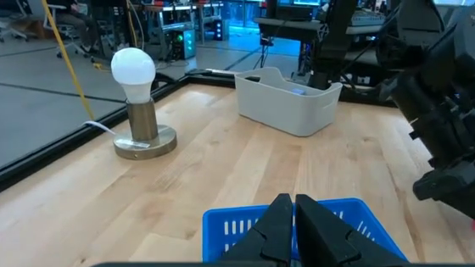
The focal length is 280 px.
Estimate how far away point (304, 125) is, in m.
0.510
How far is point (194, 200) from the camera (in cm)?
34.4
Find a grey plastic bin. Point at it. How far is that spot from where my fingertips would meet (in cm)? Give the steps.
Where the fingertips would meet: pixel (291, 203), depth ≈ 11.0 cm
Grey plastic bin: pixel (298, 113), depth ≈ 49.6 cm
Forward = object depth - fingertip depth = 49.6 - 11.0 = 38.6 cm
Right of the fingertips ≈ 5.0 cm
Down from the fingertips ≈ -9.6 cm
Total distance = sqrt(forward^2 + right^2 + down^2) = sqrt(38.6^2 + 5.0^2 + (-9.6)^2) = 40.1 cm
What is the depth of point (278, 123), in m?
0.537
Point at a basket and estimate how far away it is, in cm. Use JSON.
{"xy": [228, 221], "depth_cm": 24.2}
